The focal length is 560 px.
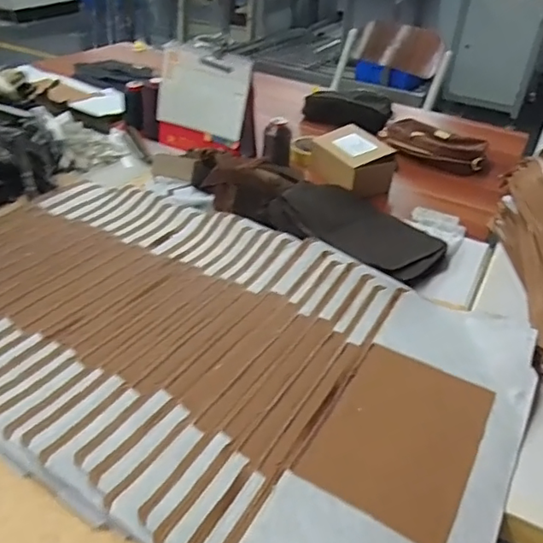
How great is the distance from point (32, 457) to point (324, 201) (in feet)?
1.760

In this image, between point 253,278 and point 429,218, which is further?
point 429,218

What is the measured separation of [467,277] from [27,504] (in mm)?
594

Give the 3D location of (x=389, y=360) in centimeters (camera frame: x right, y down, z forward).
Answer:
(12.9, 9.7, 60.6)

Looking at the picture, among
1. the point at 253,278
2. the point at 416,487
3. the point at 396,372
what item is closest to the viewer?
the point at 416,487

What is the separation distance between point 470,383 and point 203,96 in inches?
25.82

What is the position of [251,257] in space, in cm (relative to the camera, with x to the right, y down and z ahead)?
(-2.6, -1.8, 73.1)

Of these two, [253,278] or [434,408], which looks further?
[253,278]

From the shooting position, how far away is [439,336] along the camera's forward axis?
65.1 cm

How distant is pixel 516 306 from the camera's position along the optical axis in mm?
680

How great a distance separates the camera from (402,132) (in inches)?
42.76

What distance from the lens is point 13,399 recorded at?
1.729ft

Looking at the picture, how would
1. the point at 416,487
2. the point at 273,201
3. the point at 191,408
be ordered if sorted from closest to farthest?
the point at 416,487, the point at 191,408, the point at 273,201

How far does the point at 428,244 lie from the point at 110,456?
523mm

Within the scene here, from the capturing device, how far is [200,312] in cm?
65.6

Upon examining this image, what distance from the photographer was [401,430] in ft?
1.737

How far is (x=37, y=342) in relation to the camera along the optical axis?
595mm

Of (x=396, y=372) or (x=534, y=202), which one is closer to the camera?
(x=396, y=372)

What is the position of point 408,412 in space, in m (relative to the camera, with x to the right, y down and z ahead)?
(0.134, 0.138, 0.546)

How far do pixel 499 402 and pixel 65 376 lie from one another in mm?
440

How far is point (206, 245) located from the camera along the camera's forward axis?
755 mm

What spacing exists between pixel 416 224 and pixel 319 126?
426mm

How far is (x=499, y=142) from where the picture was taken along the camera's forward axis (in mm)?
1189
